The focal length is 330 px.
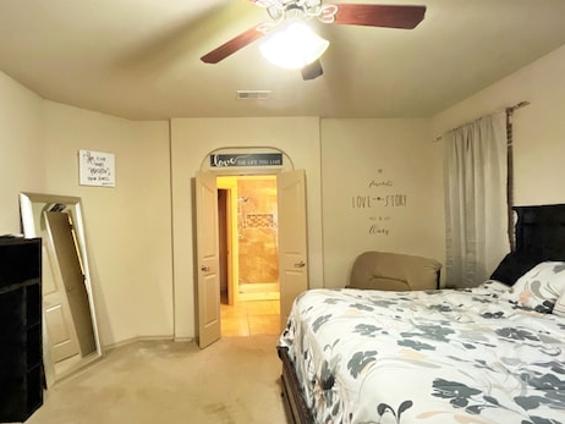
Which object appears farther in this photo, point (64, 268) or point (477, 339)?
point (64, 268)

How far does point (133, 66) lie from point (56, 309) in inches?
84.6

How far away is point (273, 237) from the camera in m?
6.32

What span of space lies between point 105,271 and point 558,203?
13.2ft

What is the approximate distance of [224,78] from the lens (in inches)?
107

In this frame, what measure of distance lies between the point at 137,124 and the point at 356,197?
2705 mm

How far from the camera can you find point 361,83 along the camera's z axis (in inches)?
119

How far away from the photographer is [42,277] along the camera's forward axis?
2.33 meters

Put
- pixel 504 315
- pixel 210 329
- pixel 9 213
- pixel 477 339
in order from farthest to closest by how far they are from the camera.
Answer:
pixel 210 329 → pixel 9 213 → pixel 504 315 → pixel 477 339

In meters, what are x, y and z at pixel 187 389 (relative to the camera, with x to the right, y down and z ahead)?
(-0.77, 1.43, 2.51)

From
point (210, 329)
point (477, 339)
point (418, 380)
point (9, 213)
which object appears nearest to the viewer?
point (418, 380)

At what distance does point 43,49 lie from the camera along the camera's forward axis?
82.7 inches

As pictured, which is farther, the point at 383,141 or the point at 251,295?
the point at 251,295

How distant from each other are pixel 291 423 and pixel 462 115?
10.8 ft

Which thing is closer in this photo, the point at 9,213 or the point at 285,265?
the point at 9,213

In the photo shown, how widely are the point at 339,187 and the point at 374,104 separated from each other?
980 mm

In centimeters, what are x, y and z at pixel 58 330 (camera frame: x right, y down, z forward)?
(-198, 104, 263)

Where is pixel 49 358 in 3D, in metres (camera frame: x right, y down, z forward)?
(-1.92, 1.21, 2.44)

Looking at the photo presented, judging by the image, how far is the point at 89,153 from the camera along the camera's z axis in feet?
10.6

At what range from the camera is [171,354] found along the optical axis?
3.17 metres

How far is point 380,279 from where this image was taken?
3571mm

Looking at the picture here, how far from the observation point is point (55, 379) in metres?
2.47

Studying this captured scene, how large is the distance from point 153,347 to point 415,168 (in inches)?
144
